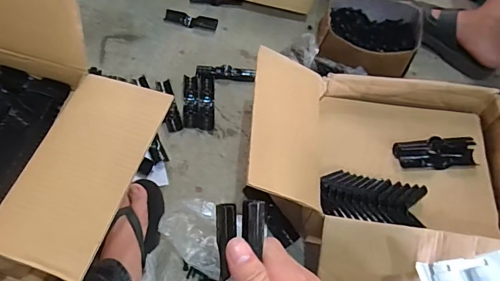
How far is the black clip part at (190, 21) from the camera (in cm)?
99.2
